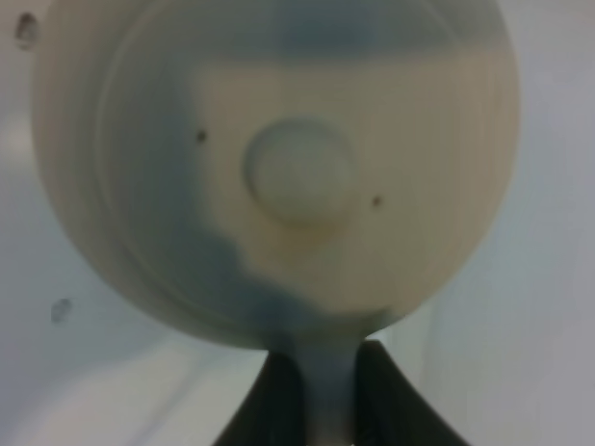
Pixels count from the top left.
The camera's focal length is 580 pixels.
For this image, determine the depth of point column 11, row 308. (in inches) 6.0 inches
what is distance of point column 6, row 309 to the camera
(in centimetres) 15.1 centimetres
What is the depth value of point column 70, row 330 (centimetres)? 16.6 centimetres
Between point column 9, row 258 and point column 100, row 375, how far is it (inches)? 1.9 inches
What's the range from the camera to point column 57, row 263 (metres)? 0.158 metres
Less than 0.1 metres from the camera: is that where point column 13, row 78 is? No
